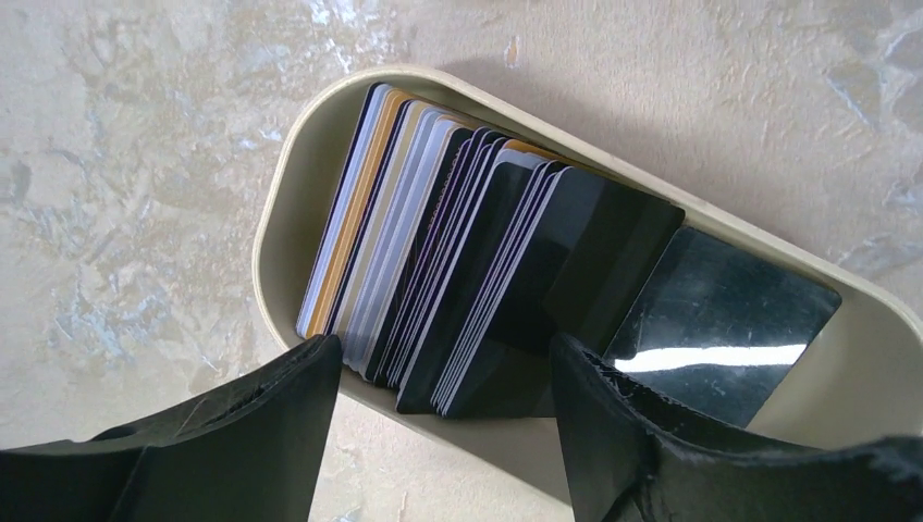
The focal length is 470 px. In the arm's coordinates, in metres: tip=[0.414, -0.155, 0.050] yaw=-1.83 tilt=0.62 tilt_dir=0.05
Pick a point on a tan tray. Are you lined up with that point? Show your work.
Tan tray: at (847, 397)
Where the gripper would land if lowered vertically: (444, 344)
Error right in the image ≈ 0.133 m
Error up in the image ≈ -0.021 m
Image right, in the arm's axes = (cos(yaw), sin(yaw)) = (cos(-1.83), sin(-1.83)) = (-0.256, -0.967)
Image up, in the arm's axes = (-sin(yaw), cos(yaw)) = (0.967, -0.256)
Move = error right × image right + error up × image up = 0.133 × (-0.256, -0.967) + (-0.021) × (0.967, -0.256) = (-0.054, -0.123) m
Goal = tip + move = (0.414, -0.155) + (-0.054, -0.123) = (0.360, -0.278) m
Length of the move = √((-0.054)² + (-0.123)²) = 0.134 m
Lined up (within 0.02 m)? 0.134 ≥ 0.02, so no
